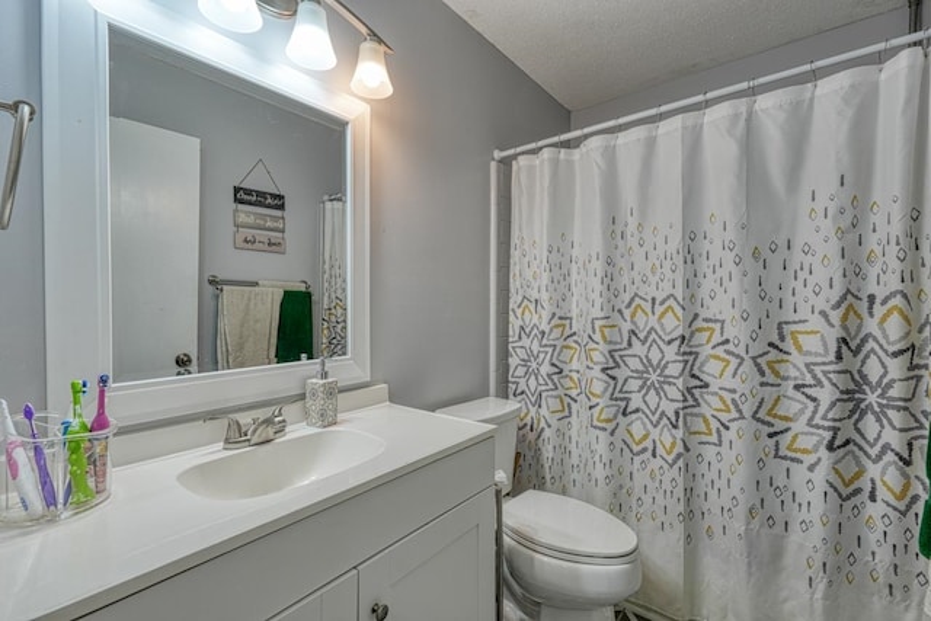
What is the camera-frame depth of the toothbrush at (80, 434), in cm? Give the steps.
Edge pixels: (75, 380), (81, 505)
True span parallel to the image plane ≈ 20.9 cm
Span in pixels = √((81 − 75)² + (505 − 380)²) = 125 px
Focal length ≈ 420 px
Distance from the camera = focal length × true span ÷ span in pixels = 420 × 20.9 ÷ 125 = 70.2 cm
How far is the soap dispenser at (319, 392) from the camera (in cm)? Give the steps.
Edge pixels: (321, 356), (321, 428)
True span parallel to the image plane ≈ 19.8 cm
Span in pixels = 428 − 356 = 72 px
Distance from the camera = focal length × true span ÷ span in pixels = 420 × 19.8 ÷ 72 = 115.5 cm
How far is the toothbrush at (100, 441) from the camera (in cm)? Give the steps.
Edge pixels: (100, 374), (100, 493)
True span parallel to the image plane ≈ 20.9 cm
Span in pixels = 493 − 374 = 119 px
Distance from the camera = focal length × true span ÷ span in pixels = 420 × 20.9 ÷ 119 = 73.8 cm
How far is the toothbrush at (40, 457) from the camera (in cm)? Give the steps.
Edge pixels: (26, 403), (53, 510)
True span parallel to the image plane ≈ 17.4 cm
Span in pixels = √((53 − 26)² + (510 − 403)²) = 110 px
Distance from the camera = focal length × true span ÷ span in pixels = 420 × 17.4 ÷ 110 = 66.4 cm
